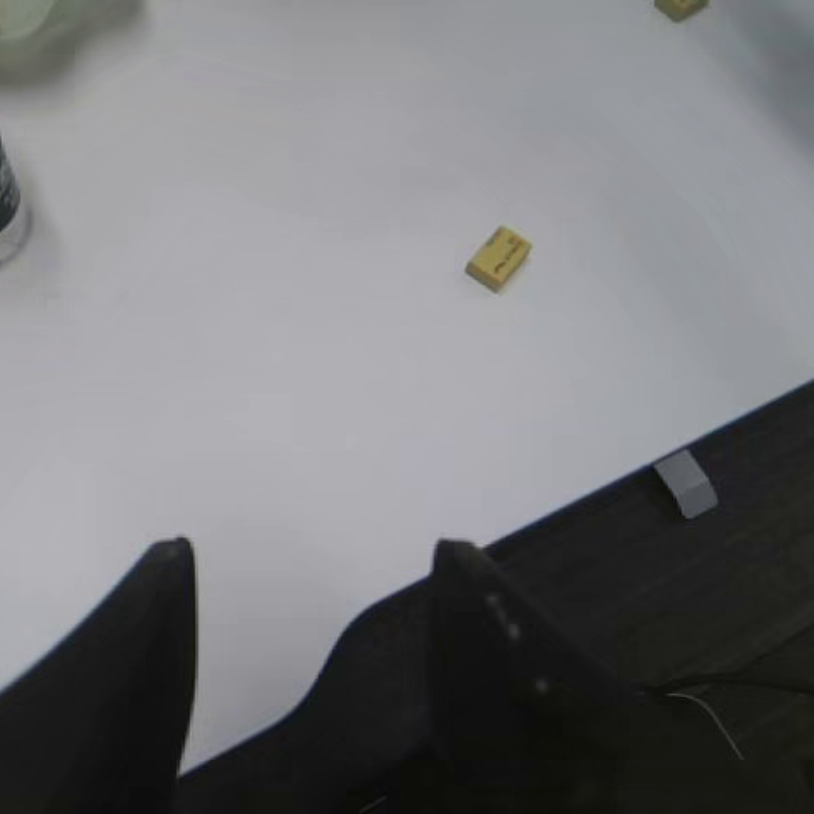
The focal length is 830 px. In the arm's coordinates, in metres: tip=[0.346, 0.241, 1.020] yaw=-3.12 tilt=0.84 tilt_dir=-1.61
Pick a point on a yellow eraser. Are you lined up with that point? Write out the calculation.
Yellow eraser: pixel (504, 253)
Spot straight below the gripper: (254, 728)
Error right in the picture: about 0.126 m
Error up in the picture: about 0.236 m
Picture right, in the arm's axes = (cos(yaw), sin(yaw)) = (cos(-3.12), sin(-3.12)) = (-1.000, -0.022)
Picture up, in the arm's axes = (-sin(yaw), cos(yaw)) = (0.022, -1.000)
Move = error right * picture right + error up * picture up = 0.126 * (-1.000, -0.022) + 0.236 * (0.022, -1.000) = (-0.121, -0.239) m
Goal = tip + move = (0.346, 0.241) + (-0.121, -0.239) = (0.225, 0.002) m
Length of the move = sqrt((-0.121)^2 + (-0.239)^2) = 0.268 m
Lined up (within 0.02 m)? 0.268 >= 0.02, so no
